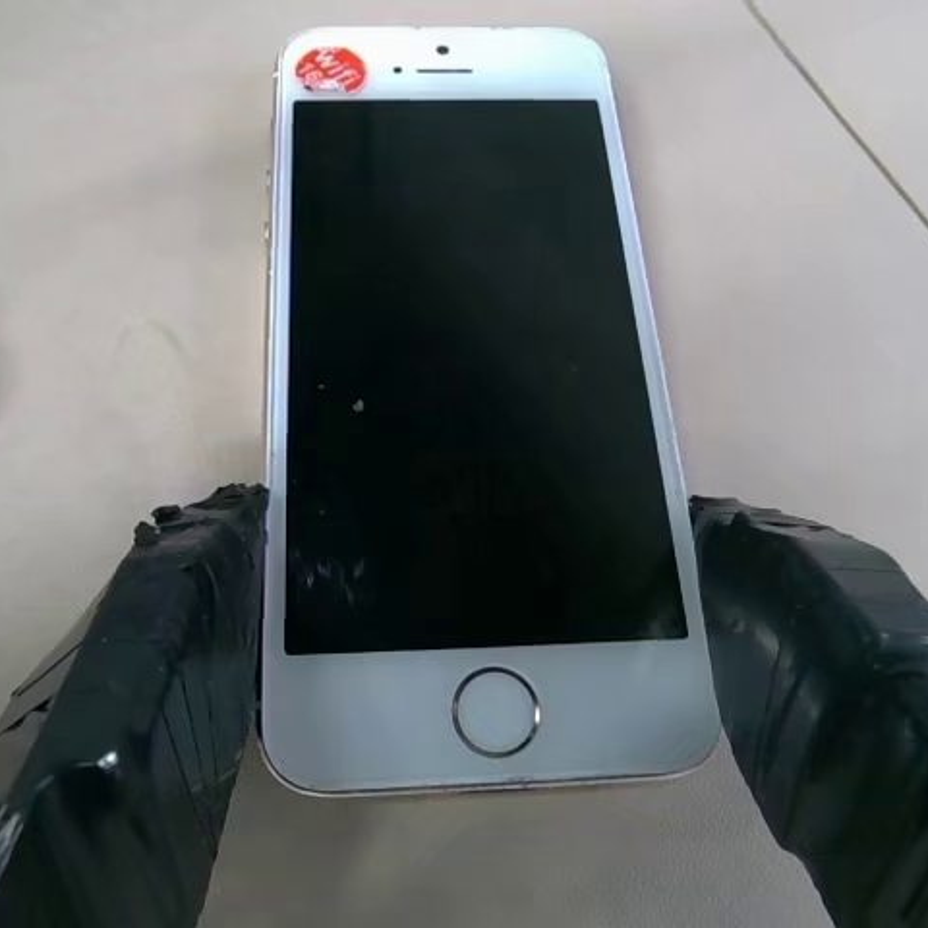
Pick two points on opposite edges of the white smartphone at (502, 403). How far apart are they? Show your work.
True size ≈ 5.7 cm
Edge pixels: (267, 414), (666, 397)
Size in the image = sqrt((666 - 267)^2 + (414 - 397)^2) = 399 px
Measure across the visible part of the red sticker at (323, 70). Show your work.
True size ≈ 1.2 cm
Edge pixels: (296, 70), (366, 70)
Size in the image = 366 - 296 = 70 px
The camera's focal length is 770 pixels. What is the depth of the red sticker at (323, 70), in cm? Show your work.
Distance = focal length * true size / size in the image = 770 * 1.2 / 70 = 13.2 cm
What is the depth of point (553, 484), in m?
0.103
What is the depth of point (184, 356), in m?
0.117
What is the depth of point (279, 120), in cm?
12.5
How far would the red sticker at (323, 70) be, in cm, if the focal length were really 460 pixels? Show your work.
Distance = focal length * true size / size in the image = 460 * 1.2 / 70 = 7.9 cm
